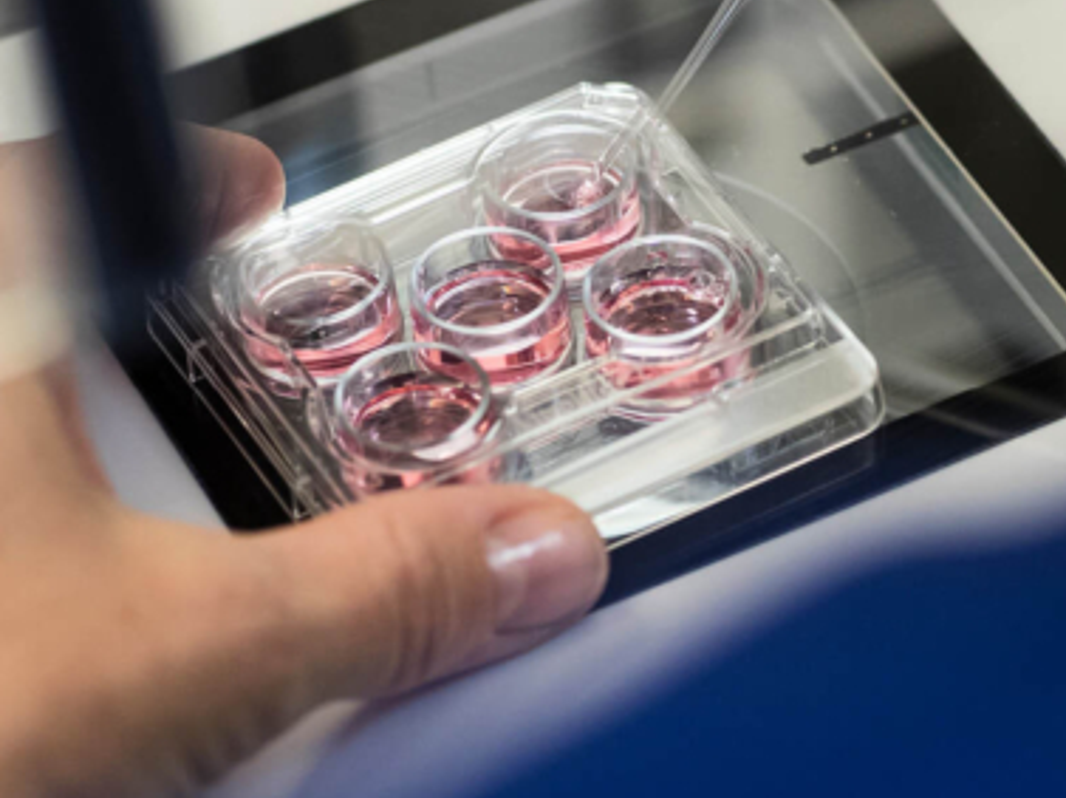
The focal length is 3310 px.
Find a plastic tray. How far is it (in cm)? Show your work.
Position in the image: (572, 403)
Endpoints: (154, 324), (877, 374)
Size in pixels = √((877 - 154)² + (374 - 324)²) = 725 px
Actual size ≈ 7.9 cm
Distance = focal length × actual size / size in pixels = 3310 × 7.9 / 725 = 36.1 cm
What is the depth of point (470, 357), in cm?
35.5
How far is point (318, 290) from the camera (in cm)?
37.0
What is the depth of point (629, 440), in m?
0.358
